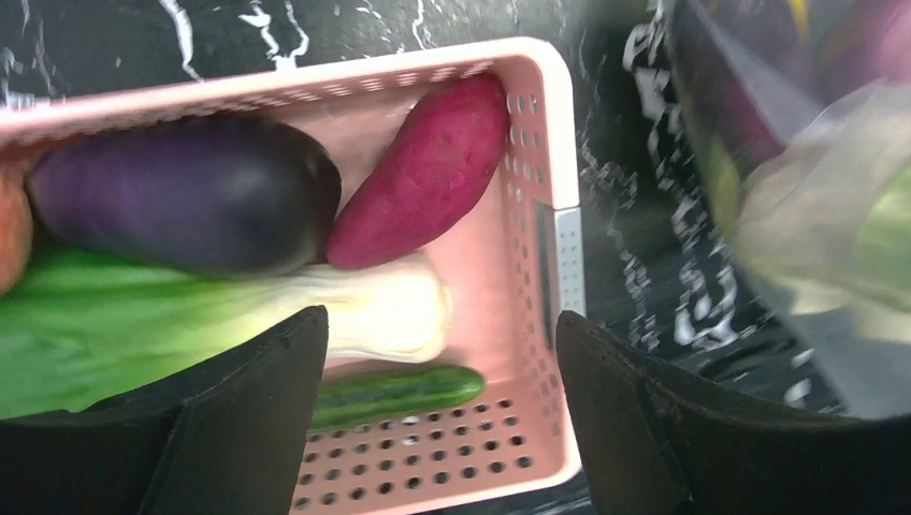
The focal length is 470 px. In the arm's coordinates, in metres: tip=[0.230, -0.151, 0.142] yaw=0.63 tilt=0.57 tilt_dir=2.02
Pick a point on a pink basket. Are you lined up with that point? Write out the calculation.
Pink basket: at (488, 450)
Where the gripper would land: (423, 246)
Gap right in the picture ≈ 0.034 m
Gap up in the picture ≈ -0.118 m
Picture right, in the arm's axes = (cos(yaw), sin(yaw)) = (cos(0.63), sin(0.63)) = (0.808, 0.589)
Picture up, in the arm's axes = (-sin(yaw), cos(yaw)) = (-0.589, 0.808)
Move = gap right · picture right + gap up · picture up = 0.034 · (0.808, 0.589) + (-0.118) · (-0.589, 0.808) = (0.097, -0.075) m
Goal = tip + move = (0.230, -0.151) + (0.097, -0.075) = (0.327, -0.226) m
Length of the move = √(0.097² + (-0.075)²) = 0.123 m
Lined up (within 0.02 m)? 0.123 ≥ 0.02, so no
